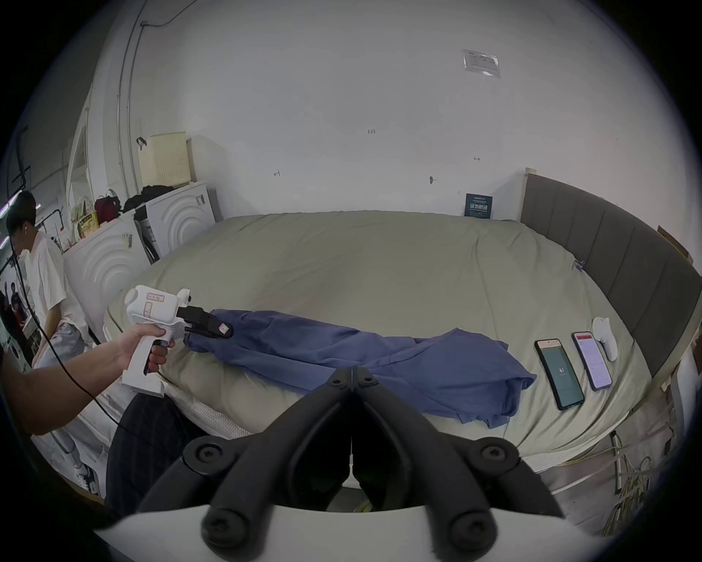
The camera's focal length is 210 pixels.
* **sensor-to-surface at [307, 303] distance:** 47.8 centimetres
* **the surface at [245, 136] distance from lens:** 109.6 centimetres
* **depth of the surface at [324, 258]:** 66.2 centimetres
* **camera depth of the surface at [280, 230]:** 95.5 centimetres
